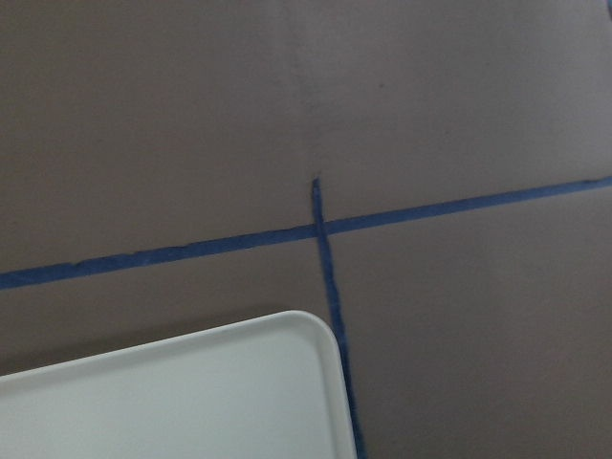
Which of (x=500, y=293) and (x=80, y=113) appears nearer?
(x=80, y=113)

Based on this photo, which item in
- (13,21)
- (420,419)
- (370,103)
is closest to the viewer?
(13,21)

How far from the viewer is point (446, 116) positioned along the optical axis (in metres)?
0.393

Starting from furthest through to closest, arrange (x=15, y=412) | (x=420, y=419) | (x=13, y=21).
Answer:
1. (x=420, y=419)
2. (x=13, y=21)
3. (x=15, y=412)

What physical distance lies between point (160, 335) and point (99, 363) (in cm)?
3.8

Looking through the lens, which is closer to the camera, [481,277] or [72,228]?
[72,228]

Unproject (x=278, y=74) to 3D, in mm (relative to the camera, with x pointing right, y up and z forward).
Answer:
(-21, 122, 345)

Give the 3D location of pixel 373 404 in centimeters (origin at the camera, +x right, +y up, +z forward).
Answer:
(4.9, -12.7, 32.7)

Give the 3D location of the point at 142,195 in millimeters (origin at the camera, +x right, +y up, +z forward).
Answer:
(-109, 24, 297)

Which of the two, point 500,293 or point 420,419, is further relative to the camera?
point 500,293

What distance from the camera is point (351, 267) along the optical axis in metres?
0.339

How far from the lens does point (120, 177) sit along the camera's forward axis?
0.964 ft

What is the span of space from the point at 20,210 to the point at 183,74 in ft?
0.462

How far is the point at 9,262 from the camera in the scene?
265 mm

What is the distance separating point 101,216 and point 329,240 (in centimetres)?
15.8

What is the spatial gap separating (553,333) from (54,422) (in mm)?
391

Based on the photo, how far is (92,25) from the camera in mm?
304

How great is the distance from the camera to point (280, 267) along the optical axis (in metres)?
0.320

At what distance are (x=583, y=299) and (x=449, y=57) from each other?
0.840ft

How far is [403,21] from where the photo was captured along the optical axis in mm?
394

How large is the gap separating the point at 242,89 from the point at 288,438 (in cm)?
25.1

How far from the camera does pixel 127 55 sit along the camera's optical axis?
12.14 inches

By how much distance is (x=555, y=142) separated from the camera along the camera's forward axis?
0.433 meters
